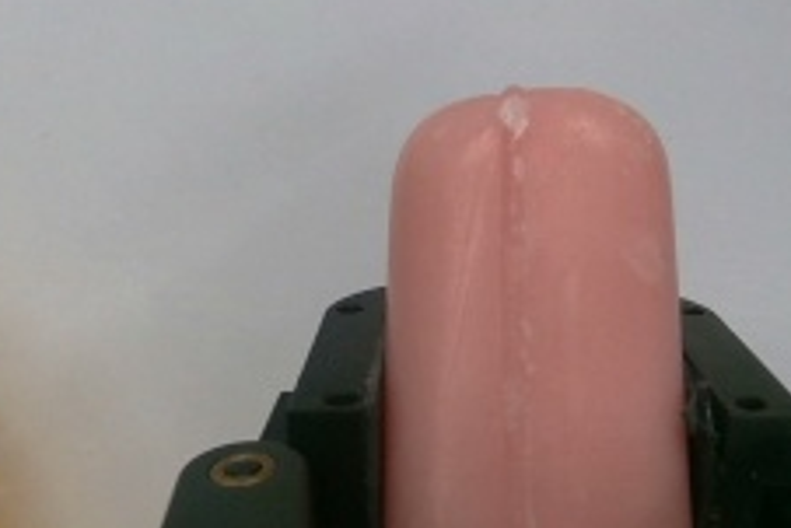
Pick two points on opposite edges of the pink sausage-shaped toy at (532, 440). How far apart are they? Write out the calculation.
True size ≈ 3.3 cm
Opposite edges: (386, 440), (684, 440)
Size in the image = 684 − 386 = 298 px
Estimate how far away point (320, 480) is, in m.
0.082
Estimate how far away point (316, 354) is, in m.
0.092
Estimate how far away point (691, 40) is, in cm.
23.2
